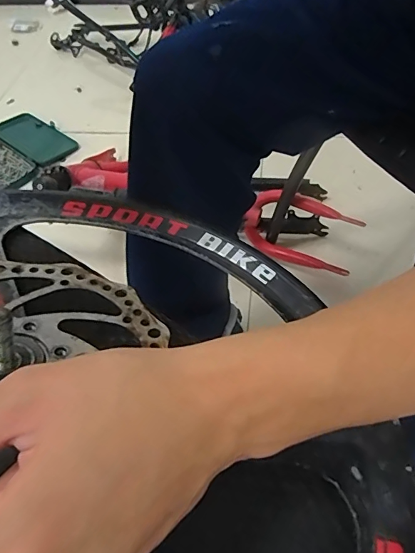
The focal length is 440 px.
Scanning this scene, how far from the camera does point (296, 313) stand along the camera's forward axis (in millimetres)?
325

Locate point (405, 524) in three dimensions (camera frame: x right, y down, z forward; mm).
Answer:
(93, 115, 211)

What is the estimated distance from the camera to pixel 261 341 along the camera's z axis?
0.18 metres

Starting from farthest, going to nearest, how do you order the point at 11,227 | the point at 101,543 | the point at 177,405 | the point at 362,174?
the point at 362,174, the point at 11,227, the point at 177,405, the point at 101,543

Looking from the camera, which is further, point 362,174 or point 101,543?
point 362,174

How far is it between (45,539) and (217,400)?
0.218 feet

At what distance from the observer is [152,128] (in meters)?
0.40

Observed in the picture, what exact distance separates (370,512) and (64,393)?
16.1cm

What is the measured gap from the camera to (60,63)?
1.43 metres

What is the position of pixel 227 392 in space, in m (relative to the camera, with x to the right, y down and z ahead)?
(0.008, 0.044, 0.173)

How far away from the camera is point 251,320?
807 millimetres

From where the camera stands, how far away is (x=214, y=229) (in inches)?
14.98

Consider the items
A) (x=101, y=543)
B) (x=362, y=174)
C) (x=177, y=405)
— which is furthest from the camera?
(x=362, y=174)

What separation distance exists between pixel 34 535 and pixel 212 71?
0.35 m

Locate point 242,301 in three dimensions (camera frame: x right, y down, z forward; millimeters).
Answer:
(68, 44, 829)

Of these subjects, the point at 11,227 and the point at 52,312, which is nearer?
the point at 52,312

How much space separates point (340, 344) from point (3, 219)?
0.30 m

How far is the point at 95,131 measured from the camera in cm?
121.3

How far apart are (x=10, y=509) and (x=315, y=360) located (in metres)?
0.11

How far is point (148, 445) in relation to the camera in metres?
0.16

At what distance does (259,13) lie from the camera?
38.1 cm

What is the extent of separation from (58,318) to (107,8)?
5.705ft

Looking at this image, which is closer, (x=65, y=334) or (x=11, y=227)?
(x=65, y=334)
